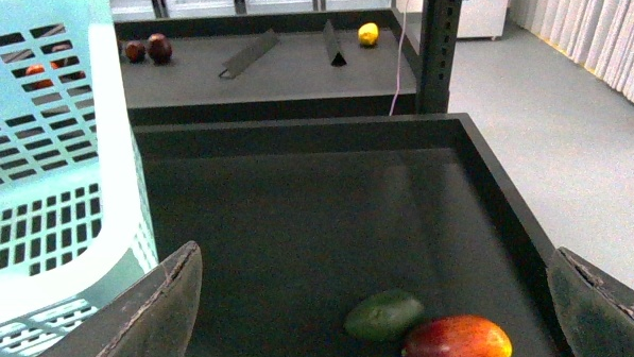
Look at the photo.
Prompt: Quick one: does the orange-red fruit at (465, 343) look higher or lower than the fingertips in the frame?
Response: lower

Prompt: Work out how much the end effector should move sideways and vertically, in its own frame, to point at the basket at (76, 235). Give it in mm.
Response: 262 mm to the left and 191 mm down

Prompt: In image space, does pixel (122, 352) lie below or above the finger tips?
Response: below

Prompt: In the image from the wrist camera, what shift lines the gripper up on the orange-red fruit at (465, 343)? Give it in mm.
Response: 129 mm to the right and 331 mm down

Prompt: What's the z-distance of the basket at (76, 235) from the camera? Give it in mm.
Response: 404 mm

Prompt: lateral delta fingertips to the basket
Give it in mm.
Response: 262 mm to the left

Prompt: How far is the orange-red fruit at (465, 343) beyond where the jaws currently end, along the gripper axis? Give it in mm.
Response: 227 mm

